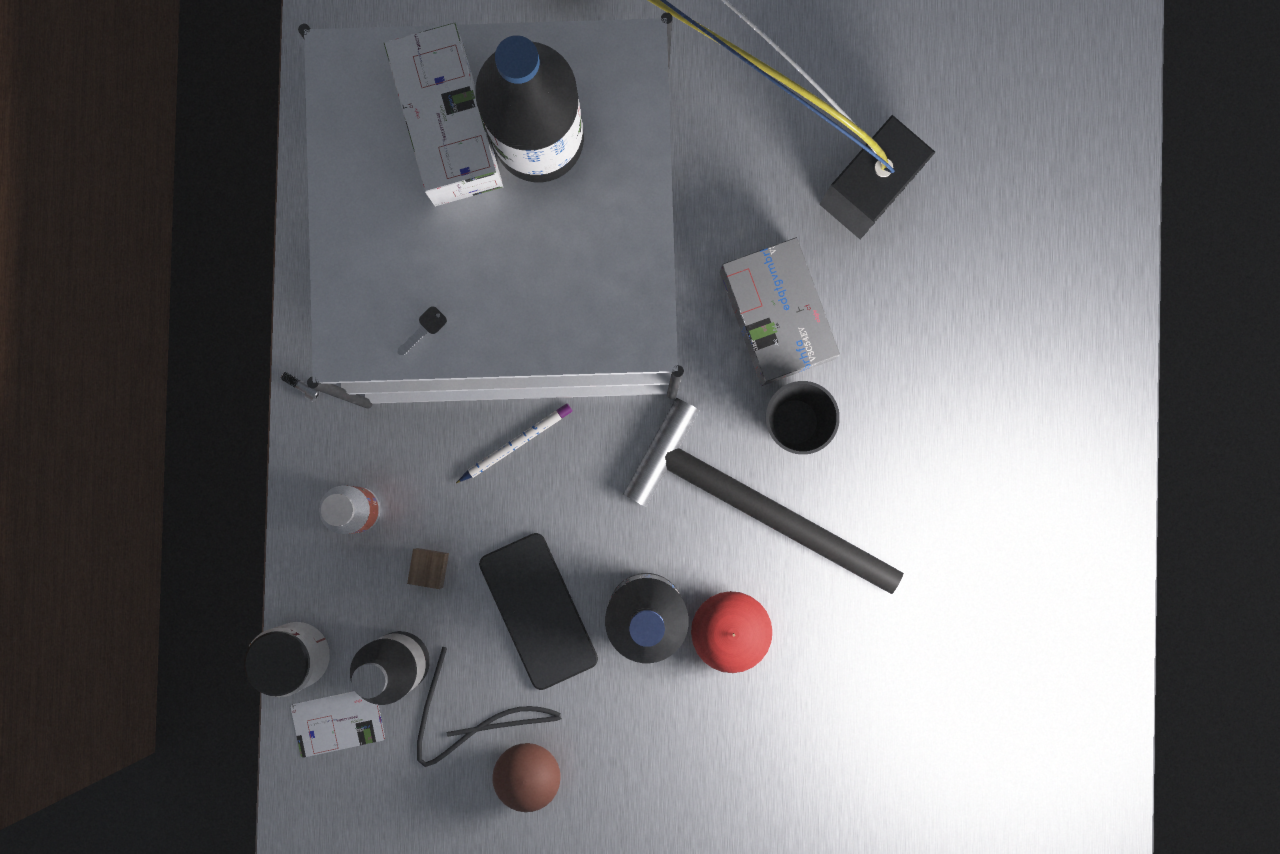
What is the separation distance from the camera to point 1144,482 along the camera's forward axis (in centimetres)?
200.8

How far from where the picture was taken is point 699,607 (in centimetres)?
197.0

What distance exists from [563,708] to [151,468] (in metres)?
1.041

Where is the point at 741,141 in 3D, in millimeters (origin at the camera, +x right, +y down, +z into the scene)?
(102, -288, 2022)

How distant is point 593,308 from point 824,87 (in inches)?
18.92

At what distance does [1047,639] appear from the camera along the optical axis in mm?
2002

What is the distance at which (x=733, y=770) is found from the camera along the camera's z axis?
1.997m

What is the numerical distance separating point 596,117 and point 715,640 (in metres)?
0.539

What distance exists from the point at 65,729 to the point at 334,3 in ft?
3.162

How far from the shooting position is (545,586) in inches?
78.58

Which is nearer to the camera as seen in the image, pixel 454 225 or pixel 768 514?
pixel 454 225

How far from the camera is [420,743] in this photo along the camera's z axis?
6.540 ft

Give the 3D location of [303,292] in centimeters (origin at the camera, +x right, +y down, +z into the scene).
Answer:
(-33.8, -13.5, 201.6)

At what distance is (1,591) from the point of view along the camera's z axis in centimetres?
216.4

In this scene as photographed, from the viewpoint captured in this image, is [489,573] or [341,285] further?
[489,573]

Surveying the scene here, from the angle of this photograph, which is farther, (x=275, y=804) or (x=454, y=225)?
(x=275, y=804)

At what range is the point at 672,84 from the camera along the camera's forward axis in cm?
202.5
